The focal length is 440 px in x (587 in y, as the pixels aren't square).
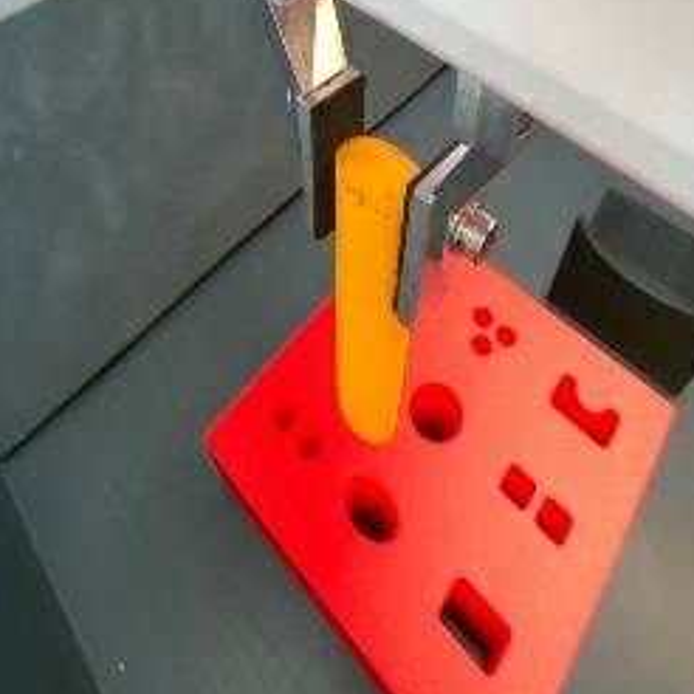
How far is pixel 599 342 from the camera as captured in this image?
0.385 m

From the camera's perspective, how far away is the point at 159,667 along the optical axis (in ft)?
0.925

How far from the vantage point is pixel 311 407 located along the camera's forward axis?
0.309 metres

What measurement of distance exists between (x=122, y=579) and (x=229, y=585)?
0.076 m

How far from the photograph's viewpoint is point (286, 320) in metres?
0.404

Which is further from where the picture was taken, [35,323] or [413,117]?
[413,117]

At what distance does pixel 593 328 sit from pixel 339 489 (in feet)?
0.845

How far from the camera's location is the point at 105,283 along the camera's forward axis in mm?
377

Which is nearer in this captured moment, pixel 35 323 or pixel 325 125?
pixel 325 125

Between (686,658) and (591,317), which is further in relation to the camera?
(591,317)

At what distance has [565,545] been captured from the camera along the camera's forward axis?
0.263 metres

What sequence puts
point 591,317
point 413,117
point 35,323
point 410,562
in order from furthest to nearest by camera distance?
1. point 413,117
2. point 591,317
3. point 35,323
4. point 410,562

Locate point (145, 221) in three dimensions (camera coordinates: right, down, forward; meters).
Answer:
(-0.181, -0.084, 0.392)

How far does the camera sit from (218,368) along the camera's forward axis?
383 mm

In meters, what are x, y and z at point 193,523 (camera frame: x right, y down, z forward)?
(-0.113, 0.097, 0.324)

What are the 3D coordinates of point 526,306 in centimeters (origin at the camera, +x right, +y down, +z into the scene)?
(13.9, -2.4, 34.2)

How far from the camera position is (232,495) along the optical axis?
332mm

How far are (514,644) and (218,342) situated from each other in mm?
286

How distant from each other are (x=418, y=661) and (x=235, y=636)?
12.5 cm

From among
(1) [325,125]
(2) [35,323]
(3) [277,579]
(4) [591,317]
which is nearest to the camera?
(1) [325,125]

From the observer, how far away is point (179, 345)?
395mm

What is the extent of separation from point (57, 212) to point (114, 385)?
11.5cm

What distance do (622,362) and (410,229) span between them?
1.122ft
